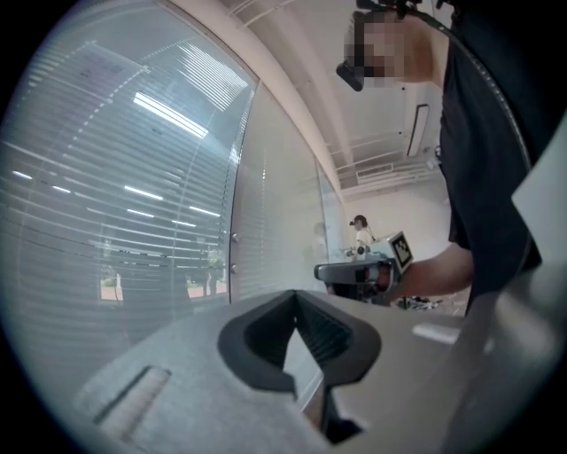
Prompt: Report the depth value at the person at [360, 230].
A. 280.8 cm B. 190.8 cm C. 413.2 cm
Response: B.

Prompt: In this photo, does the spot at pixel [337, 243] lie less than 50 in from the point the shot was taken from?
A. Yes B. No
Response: B.

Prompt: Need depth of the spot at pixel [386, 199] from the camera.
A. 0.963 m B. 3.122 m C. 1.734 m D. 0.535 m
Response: B.

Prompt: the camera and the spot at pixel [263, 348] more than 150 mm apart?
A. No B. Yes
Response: A.

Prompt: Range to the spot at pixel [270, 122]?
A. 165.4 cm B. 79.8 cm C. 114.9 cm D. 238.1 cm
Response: B.

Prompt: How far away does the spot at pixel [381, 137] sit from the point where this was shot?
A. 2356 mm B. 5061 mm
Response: A.

